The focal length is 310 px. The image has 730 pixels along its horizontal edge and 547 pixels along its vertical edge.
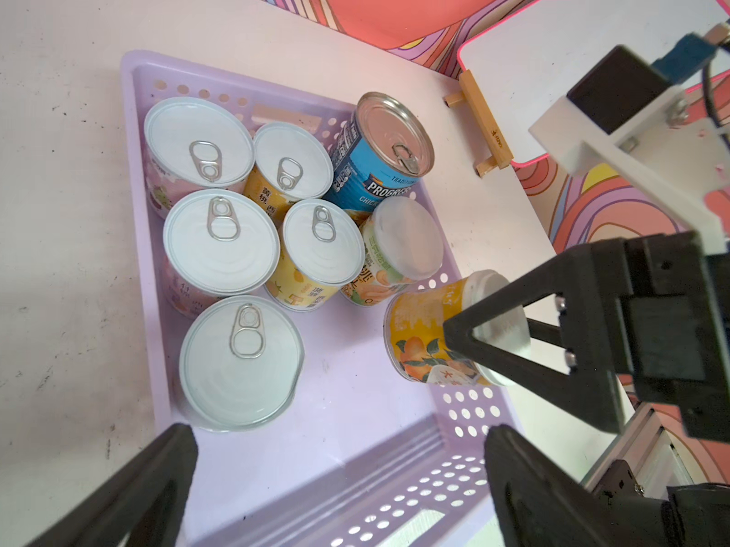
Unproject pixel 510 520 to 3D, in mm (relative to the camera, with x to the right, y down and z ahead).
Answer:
(39, 63, 88)

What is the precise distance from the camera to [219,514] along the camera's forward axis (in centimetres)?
19.3

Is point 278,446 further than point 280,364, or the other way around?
point 278,446

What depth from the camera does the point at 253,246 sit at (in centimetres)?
21.0

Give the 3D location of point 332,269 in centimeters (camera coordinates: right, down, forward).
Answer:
(-2.7, -0.3, 24.1)

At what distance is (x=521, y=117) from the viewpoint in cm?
57.0

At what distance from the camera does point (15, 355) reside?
0.164m

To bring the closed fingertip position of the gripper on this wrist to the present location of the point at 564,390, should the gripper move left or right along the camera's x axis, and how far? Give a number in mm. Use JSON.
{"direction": "right", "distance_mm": 92}

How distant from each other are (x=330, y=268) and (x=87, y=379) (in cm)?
17.2

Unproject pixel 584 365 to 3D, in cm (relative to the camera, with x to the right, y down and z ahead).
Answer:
(8.6, 3.4, 13.0)

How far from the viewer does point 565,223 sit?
0.696 meters

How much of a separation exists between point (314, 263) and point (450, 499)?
19.2 centimetres

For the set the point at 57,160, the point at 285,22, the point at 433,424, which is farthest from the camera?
the point at 285,22

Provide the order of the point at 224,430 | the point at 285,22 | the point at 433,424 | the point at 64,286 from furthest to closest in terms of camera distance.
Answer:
the point at 285,22, the point at 433,424, the point at 64,286, the point at 224,430

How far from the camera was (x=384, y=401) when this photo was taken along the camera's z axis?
11.61 inches

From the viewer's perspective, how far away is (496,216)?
56.3 centimetres

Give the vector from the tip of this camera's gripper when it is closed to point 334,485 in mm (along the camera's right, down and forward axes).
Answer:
(-16, 107, 146)

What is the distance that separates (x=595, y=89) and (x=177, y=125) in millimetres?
249

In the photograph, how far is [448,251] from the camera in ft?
0.987

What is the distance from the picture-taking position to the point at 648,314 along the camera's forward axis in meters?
0.120

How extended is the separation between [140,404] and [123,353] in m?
0.034

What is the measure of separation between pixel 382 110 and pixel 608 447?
0.551m

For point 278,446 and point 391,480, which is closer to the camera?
point 278,446

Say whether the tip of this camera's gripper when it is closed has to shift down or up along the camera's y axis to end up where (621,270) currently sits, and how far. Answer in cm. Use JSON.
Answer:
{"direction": "up", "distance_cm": 5.0}

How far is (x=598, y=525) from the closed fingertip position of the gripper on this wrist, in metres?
0.062

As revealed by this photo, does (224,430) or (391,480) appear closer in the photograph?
(224,430)

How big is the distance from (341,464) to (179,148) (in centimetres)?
25.7
